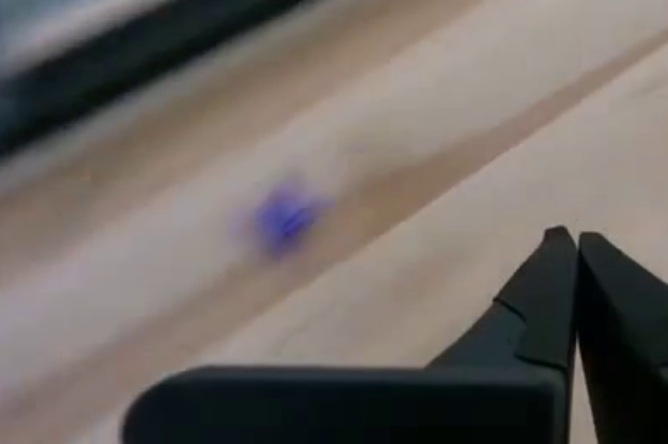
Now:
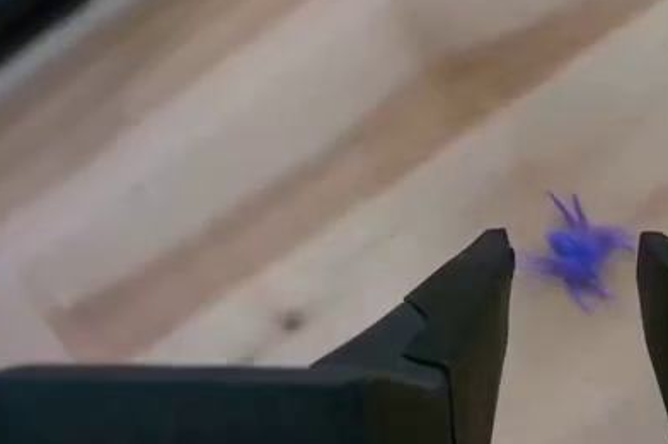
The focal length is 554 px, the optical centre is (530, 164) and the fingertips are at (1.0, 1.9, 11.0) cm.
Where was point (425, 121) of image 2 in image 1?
[350, 227]
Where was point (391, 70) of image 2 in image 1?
[334, 184]
